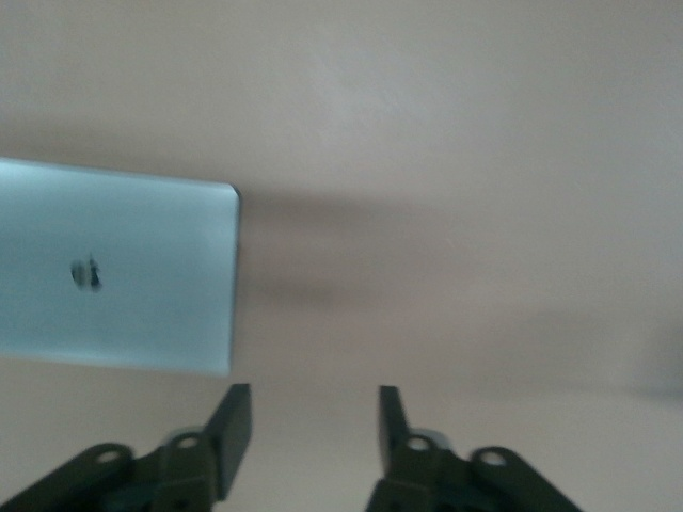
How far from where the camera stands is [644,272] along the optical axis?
1.528 feet

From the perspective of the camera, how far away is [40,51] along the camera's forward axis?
378 millimetres

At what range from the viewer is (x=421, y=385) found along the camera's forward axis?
49.1 cm

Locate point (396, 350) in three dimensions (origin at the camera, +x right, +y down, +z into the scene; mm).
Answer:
(60, 107, 477)

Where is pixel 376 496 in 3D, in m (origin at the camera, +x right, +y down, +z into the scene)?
(0.007, 0.050, 0.087)

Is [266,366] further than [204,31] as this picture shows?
Yes

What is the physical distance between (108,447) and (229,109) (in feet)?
1.15

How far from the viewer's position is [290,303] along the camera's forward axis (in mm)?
455

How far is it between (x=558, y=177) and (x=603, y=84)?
9.8cm

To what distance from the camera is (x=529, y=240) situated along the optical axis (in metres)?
0.45

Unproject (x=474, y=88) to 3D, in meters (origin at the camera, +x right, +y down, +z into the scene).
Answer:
(0.128, -0.167, 0.405)

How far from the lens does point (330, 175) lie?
0.42m

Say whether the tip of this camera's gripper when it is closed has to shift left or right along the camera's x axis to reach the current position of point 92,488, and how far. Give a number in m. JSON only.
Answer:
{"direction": "left", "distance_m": 0.049}

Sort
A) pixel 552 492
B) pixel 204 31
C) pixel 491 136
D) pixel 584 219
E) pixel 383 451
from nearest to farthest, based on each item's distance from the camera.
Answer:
pixel 552 492 < pixel 383 451 < pixel 204 31 < pixel 491 136 < pixel 584 219

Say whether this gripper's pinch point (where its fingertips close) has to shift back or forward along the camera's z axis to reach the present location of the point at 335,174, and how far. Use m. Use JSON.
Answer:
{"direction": "forward", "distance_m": 0.257}

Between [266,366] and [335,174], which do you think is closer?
[335,174]

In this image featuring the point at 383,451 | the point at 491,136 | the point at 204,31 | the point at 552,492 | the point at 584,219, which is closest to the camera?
the point at 552,492

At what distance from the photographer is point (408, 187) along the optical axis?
428 millimetres

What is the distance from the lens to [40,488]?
0.313 ft

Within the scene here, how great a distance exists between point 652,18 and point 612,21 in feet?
0.13

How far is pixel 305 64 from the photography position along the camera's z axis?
15.43 inches

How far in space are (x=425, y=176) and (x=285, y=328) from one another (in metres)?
0.22

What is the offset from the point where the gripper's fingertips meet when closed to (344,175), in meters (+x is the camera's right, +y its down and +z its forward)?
(0.011, -0.144, 0.257)

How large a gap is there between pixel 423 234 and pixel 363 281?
0.268 feet

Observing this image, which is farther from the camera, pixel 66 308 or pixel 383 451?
pixel 66 308

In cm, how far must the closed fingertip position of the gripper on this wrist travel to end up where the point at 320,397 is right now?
34.2

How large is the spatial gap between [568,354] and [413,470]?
0.47 meters
